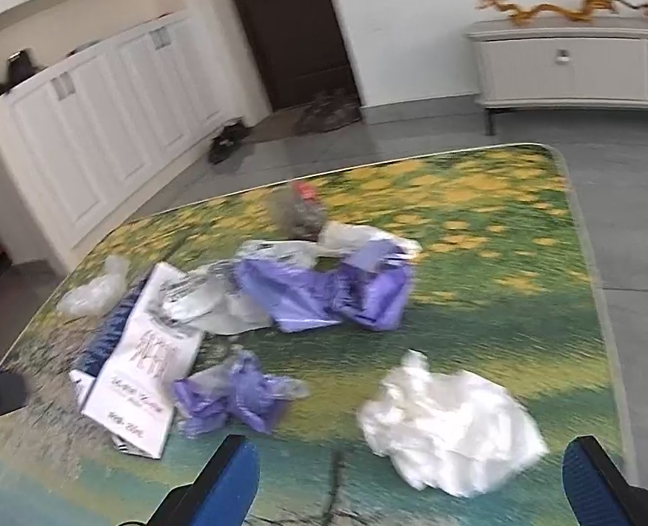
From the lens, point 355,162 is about 176 cm away.
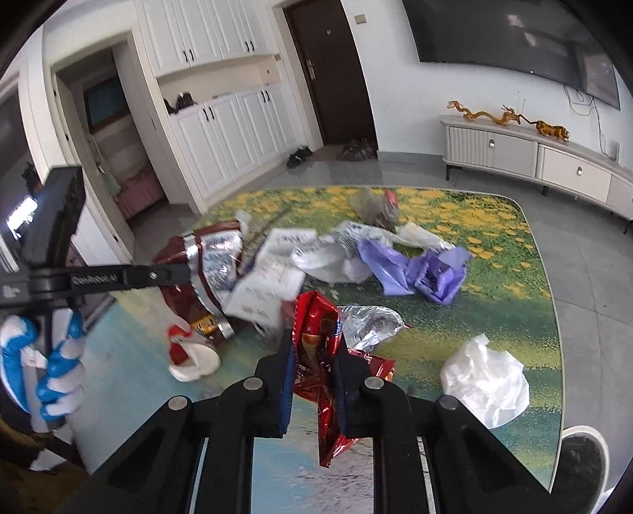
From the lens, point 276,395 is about 7 cm away.
